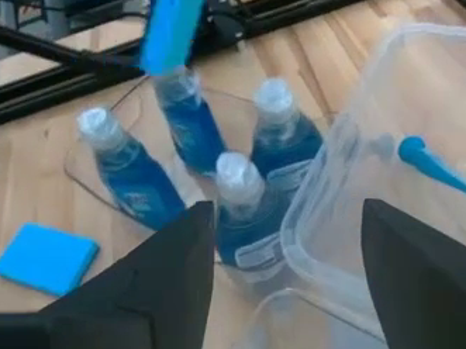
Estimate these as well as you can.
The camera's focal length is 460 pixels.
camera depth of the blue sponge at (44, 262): 48.7 centimetres
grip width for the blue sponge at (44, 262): 6.4 centimetres
